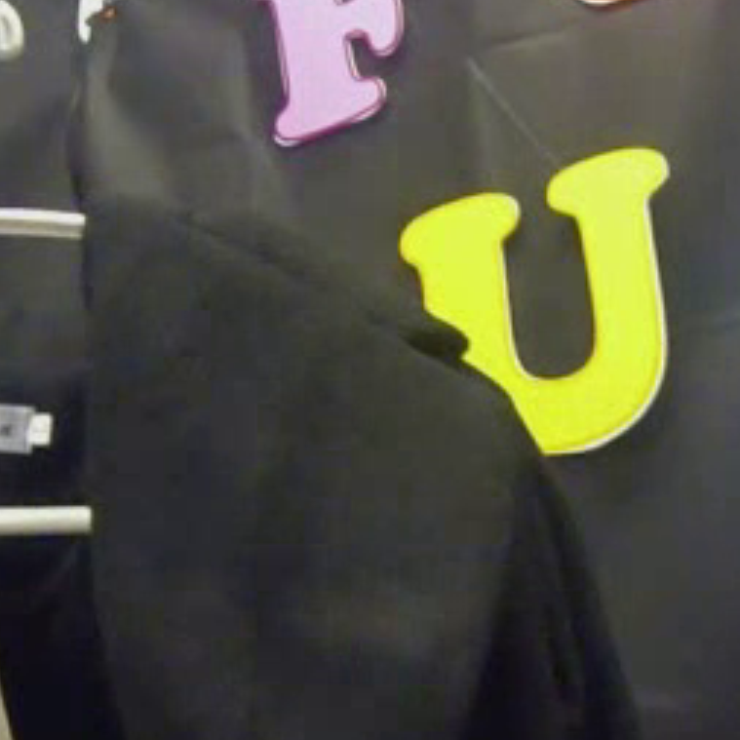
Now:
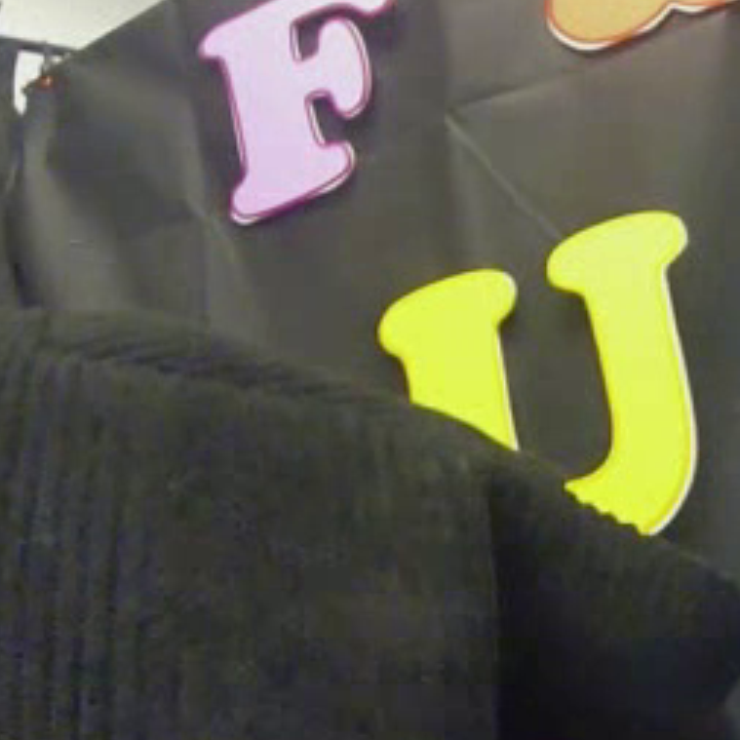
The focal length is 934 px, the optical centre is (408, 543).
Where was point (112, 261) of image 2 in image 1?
[164, 175]
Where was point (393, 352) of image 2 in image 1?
[411, 261]
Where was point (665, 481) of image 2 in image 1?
[638, 382]
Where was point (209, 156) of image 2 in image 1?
[255, 85]
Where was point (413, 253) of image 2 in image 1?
[432, 175]
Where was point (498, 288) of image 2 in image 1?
[504, 209]
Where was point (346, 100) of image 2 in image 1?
[380, 40]
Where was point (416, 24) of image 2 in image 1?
out of view
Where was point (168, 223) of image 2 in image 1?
[216, 143]
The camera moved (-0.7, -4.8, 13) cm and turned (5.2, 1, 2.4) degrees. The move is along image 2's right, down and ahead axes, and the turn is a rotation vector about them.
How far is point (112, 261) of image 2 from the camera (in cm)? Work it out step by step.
Match in image 1: (164, 175)
Lens distortion: too large to triangulate
Depth by eye ≈ 106.7 cm
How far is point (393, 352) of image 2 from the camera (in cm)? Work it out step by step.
Match in image 1: (411, 261)
Lens distortion: too large to triangulate
Depth by eye ≈ 88.4 cm
